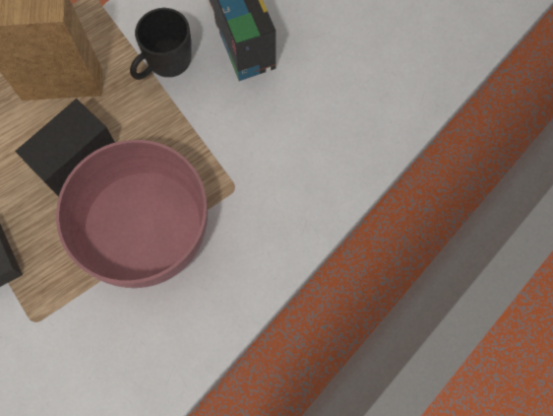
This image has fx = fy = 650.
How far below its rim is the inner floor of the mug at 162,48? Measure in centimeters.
6.7

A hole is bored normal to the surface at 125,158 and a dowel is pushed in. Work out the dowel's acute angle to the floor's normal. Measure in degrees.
81

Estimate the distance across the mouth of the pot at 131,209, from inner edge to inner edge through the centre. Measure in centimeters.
19.4

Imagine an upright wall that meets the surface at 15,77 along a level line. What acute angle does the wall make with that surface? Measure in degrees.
0

